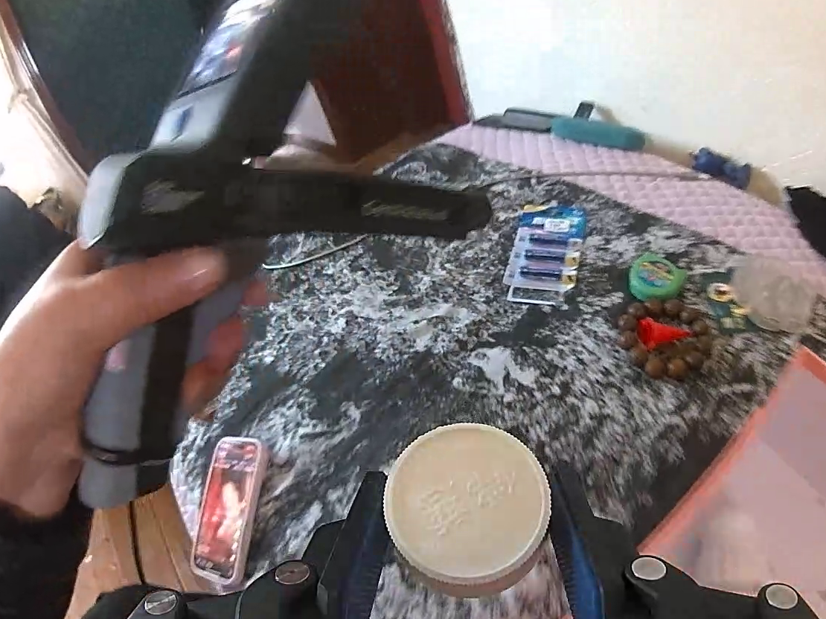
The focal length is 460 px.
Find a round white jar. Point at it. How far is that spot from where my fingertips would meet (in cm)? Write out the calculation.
Where the fingertips would meet: pixel (474, 497), depth ~ 12.9 cm
Round white jar: pixel (467, 509), depth ~ 10.0 cm
Ahead = object depth - fingertip depth = 10.0 - 12.9 = -2.9 cm
Right of the fingertips ~ -0.2 cm
Down from the fingertips ~ -0.5 cm
Total distance = sqrt(ahead**2 + right**2 + down**2) = sqrt((-2.9)**2 + (-0.2)**2 + (-0.5)**2) = 2.9 cm
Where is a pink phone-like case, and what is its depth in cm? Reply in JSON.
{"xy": [229, 512], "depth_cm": 40.7}
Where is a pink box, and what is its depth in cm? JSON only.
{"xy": [815, 460], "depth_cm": 28.7}
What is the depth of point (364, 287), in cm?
56.3
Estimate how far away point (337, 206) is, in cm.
13.2
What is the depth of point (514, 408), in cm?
42.1
